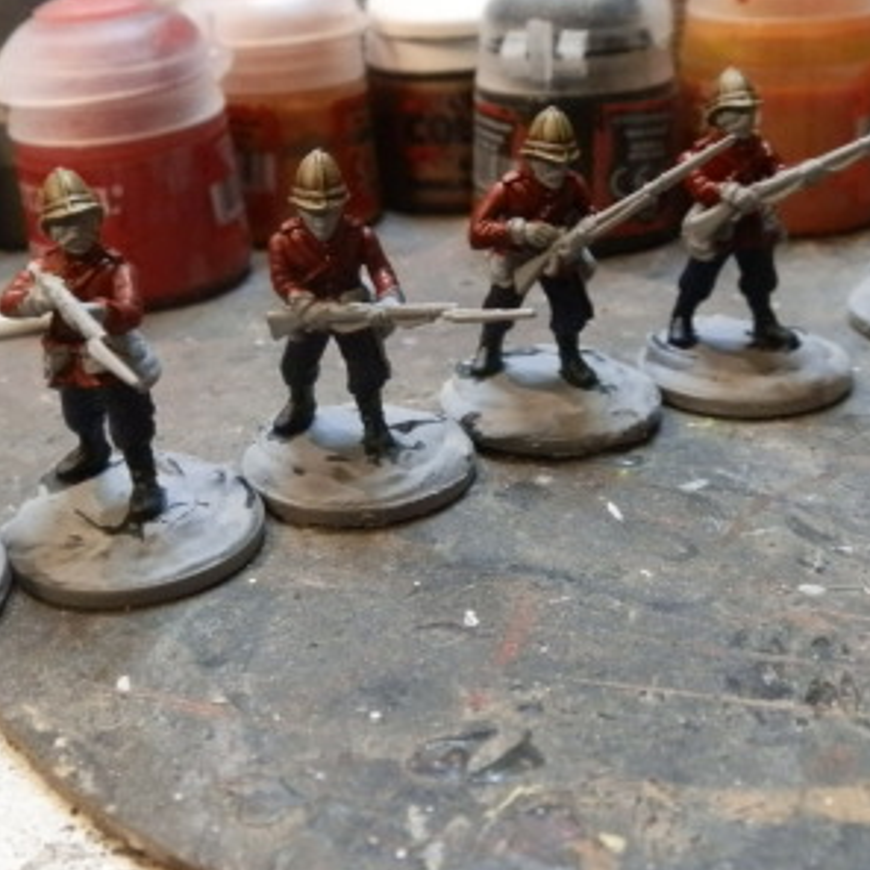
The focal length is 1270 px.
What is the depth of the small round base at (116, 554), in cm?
12.5
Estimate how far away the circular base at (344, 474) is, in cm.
13.5
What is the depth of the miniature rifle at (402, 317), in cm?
12.9
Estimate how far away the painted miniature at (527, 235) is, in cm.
14.2
